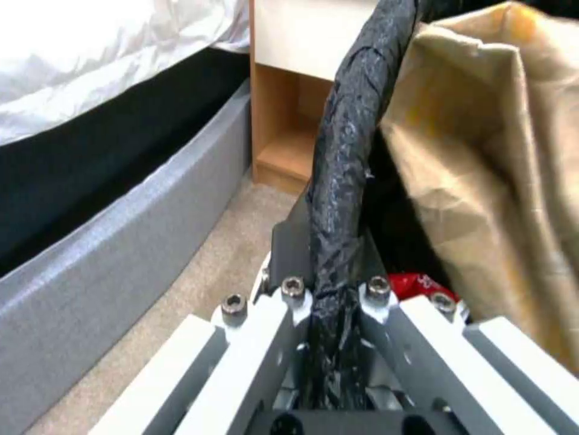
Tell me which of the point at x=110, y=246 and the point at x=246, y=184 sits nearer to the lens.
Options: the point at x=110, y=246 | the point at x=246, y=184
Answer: the point at x=110, y=246
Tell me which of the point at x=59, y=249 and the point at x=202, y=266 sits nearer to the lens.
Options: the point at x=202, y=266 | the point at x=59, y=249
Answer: the point at x=59, y=249
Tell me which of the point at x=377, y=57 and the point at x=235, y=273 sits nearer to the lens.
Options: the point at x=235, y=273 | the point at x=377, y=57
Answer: the point at x=377, y=57
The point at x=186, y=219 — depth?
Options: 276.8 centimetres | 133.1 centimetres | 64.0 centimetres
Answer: 64.0 centimetres
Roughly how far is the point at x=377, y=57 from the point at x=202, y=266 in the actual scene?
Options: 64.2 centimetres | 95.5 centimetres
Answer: 64.2 centimetres
